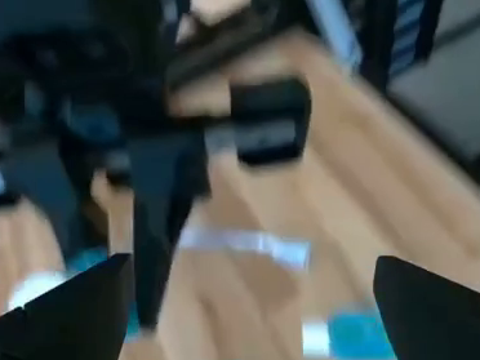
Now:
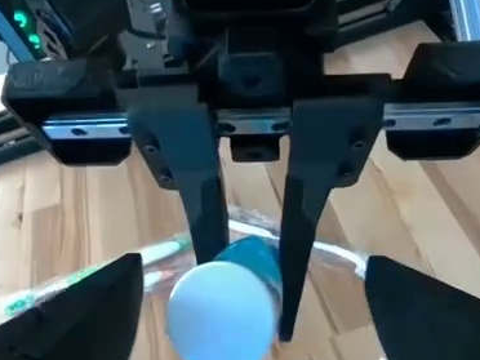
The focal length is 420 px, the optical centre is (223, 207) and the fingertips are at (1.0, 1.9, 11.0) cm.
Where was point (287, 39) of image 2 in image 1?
[120, 94]
